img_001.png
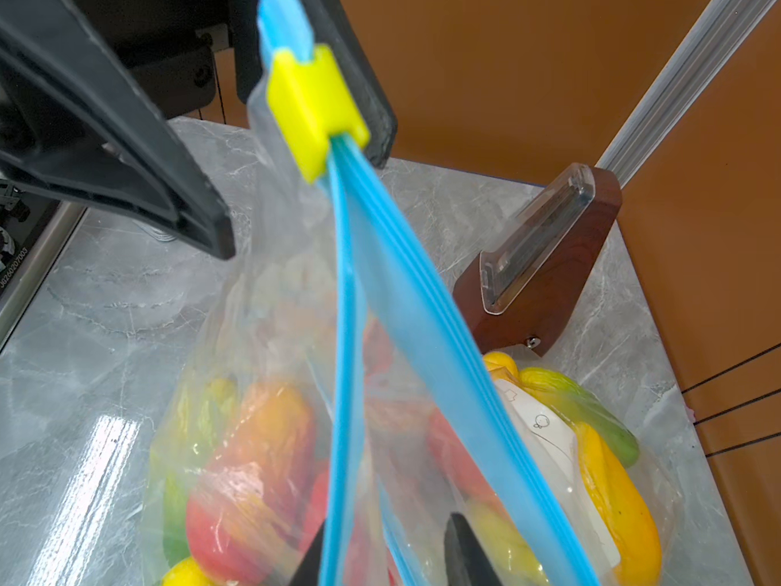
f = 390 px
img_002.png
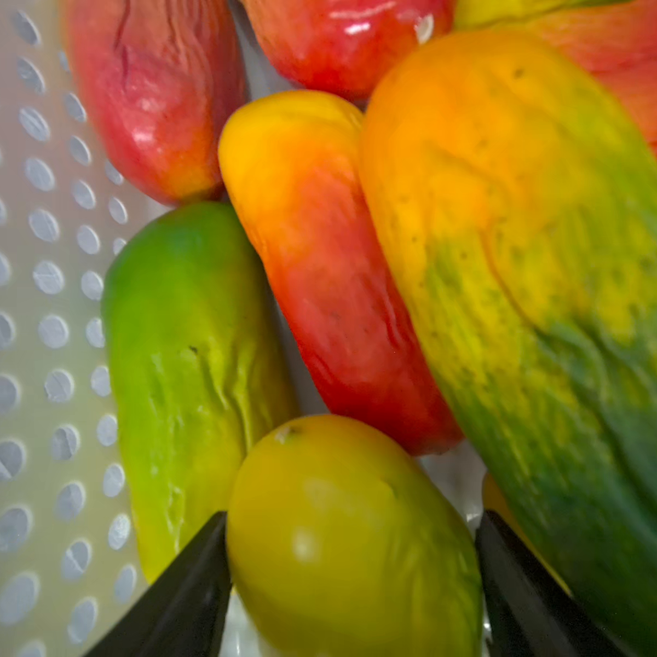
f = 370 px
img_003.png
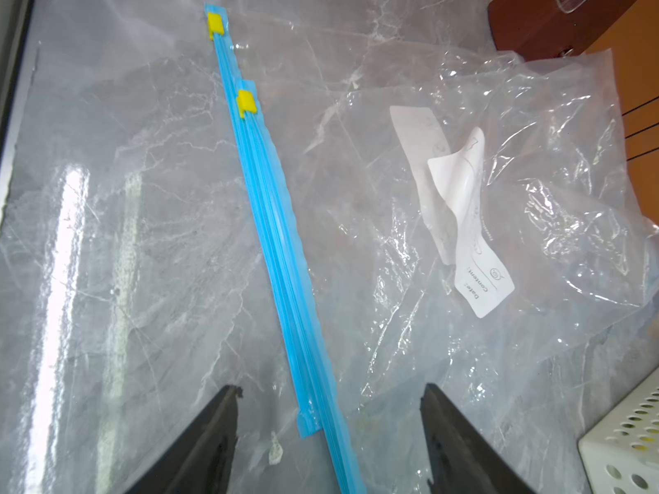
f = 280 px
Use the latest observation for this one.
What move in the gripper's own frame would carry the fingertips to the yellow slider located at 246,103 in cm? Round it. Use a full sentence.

The gripper-frame move from the fingertips to the yellow slider located at 246,103 is 6 cm to the left, 8 cm up and 13 cm forward.

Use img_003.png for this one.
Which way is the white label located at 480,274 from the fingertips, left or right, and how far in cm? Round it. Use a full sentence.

The left/right gap between the gripper fingers and the white label located at 480,274 measures 13 cm to the right.

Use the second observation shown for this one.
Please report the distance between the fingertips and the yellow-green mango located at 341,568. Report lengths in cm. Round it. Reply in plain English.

Straight-line range from the fingertips to the yellow-green mango located at 341,568: 3 cm.

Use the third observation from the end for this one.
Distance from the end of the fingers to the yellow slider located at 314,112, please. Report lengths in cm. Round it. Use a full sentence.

The distance separating the yellow slider located at 314,112 from the fingertips is 9 cm.

